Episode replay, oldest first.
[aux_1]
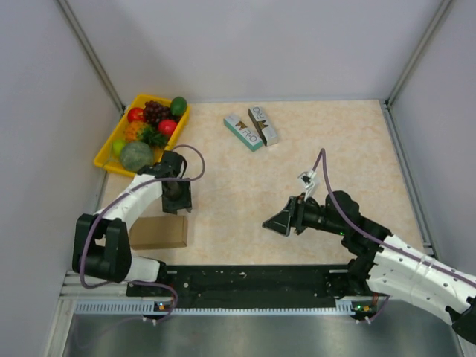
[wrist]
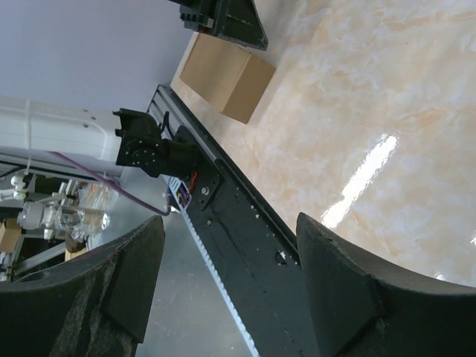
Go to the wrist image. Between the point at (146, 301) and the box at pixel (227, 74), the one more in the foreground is the point at (146, 301).
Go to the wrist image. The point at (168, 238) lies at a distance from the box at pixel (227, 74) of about 32 centimeters.
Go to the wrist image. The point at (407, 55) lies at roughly 28 centimeters from the camera.
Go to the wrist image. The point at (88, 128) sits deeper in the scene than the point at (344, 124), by 8 centimeters.
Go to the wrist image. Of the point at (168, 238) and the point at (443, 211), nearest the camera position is the point at (443, 211).
